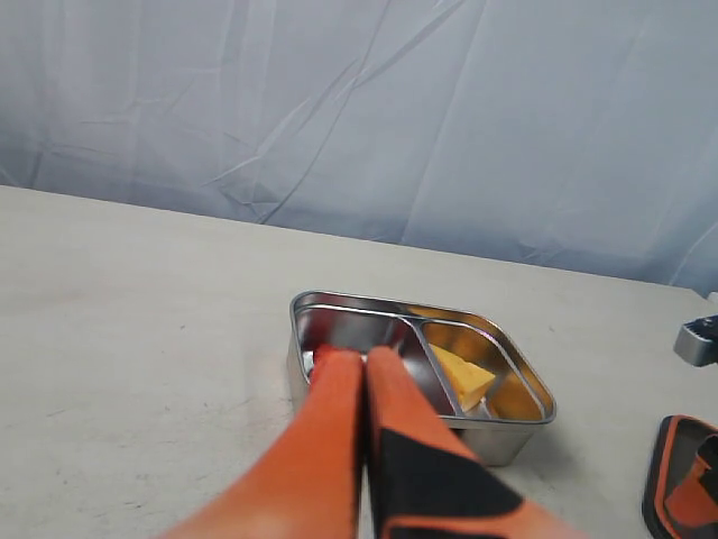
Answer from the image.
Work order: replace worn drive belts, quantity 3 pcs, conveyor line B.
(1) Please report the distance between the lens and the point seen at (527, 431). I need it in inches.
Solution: 17.3 inches
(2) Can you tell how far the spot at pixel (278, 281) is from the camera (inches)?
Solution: 24.8 inches
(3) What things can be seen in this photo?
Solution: Table, divided metal container, yellow piece, red item, orange and black gripper, pale plastic sheeting, dark item at right.
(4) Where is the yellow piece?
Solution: The yellow piece is inside a compartment of the metal container on the table.
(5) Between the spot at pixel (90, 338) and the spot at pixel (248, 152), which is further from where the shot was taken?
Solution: The spot at pixel (248, 152)
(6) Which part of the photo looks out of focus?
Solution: The orange and black gripper in the foreground.
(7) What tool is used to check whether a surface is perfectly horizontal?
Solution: A spirit level.
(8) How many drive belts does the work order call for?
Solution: The work order calls for 3 drive belts.
